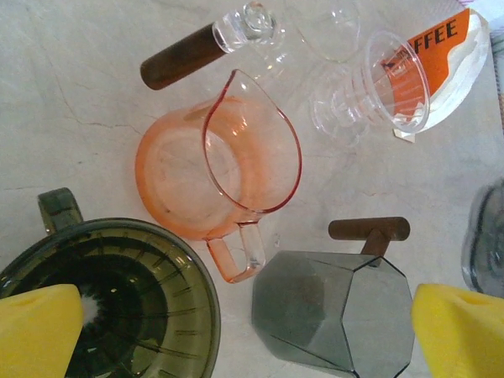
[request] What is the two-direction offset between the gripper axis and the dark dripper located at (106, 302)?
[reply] Shift 84 millimeters to the left and 83 millimeters down.
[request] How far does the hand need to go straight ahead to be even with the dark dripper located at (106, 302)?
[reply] 78 millimeters from the fingertips.
